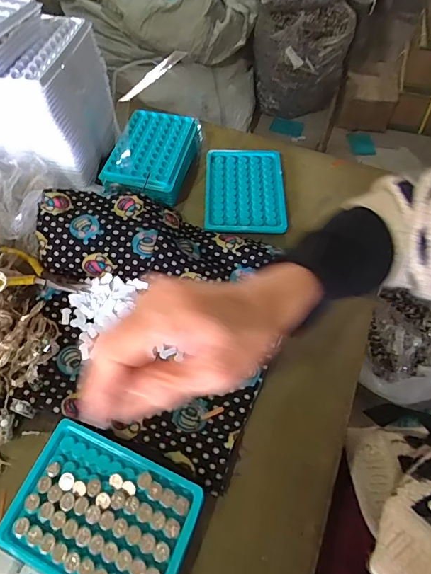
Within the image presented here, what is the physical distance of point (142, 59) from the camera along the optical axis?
1.461 meters

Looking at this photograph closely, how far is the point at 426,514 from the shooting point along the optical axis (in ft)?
1.010

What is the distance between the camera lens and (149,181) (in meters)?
0.462

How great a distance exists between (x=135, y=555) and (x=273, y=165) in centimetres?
43.8

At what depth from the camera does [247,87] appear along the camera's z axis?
1.582m

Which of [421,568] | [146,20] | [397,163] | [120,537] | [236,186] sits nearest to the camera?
[421,568]

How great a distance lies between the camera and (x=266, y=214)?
484mm

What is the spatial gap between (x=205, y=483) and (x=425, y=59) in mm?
1609

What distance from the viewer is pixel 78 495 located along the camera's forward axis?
0.319 m

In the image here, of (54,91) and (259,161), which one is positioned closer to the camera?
(54,91)

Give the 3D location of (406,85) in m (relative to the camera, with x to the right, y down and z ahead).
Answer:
(0.720, -0.772, 1.496)

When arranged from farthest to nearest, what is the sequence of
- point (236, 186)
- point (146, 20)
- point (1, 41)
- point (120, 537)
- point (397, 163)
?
1. point (397, 163)
2. point (146, 20)
3. point (236, 186)
4. point (1, 41)
5. point (120, 537)

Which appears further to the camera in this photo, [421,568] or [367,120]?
[367,120]

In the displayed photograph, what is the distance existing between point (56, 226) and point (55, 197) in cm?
3.8

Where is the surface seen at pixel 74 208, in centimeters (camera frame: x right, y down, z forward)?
(-15.8, -9.0, 43.1)

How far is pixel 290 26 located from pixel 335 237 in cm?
138.3

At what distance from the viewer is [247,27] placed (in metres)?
1.503

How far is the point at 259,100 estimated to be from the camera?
1.649 meters

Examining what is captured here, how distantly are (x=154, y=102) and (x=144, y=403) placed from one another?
1.443m

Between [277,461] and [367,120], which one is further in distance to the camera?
[367,120]

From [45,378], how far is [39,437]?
5.2 centimetres

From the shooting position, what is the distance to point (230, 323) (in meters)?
0.221

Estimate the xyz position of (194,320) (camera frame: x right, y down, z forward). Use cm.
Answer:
(-1.1, 1.6, 20.9)
